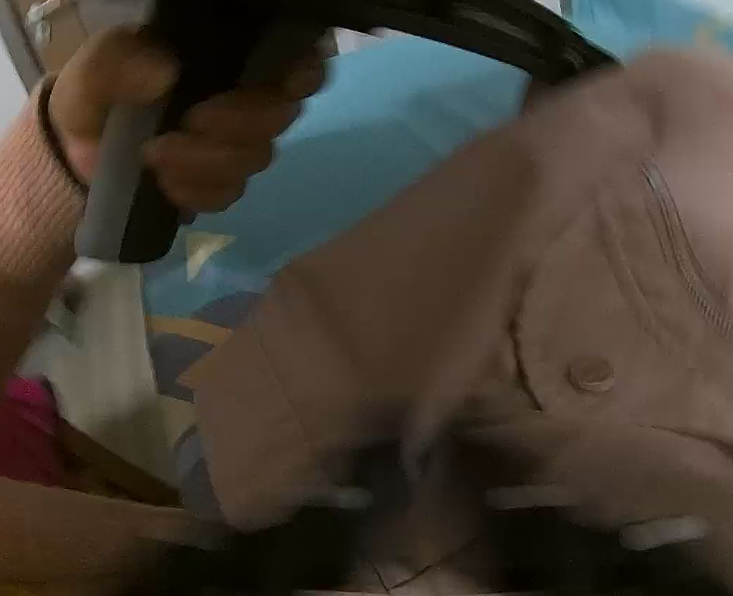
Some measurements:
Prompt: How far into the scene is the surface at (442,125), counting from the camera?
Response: About 301 mm

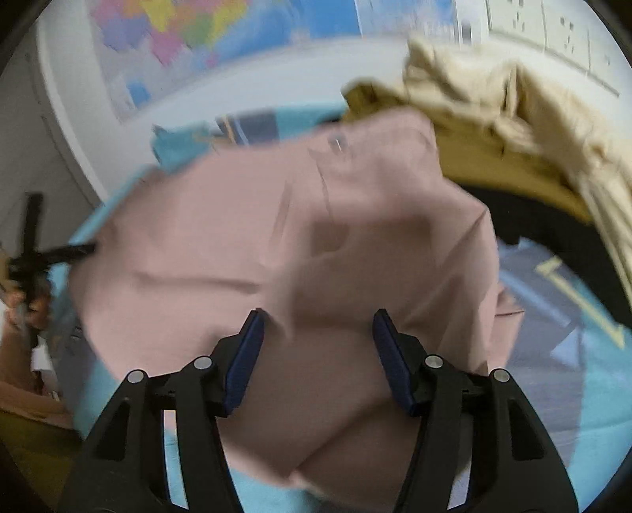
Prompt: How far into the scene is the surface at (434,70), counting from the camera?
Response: About 200 mm

